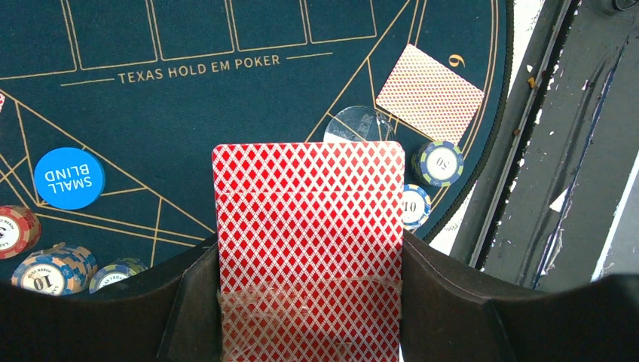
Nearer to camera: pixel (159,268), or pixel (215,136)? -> Pixel (159,268).
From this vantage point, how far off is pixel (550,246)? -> 32.7 centimeters.
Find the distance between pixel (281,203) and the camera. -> 10.7 centimeters.
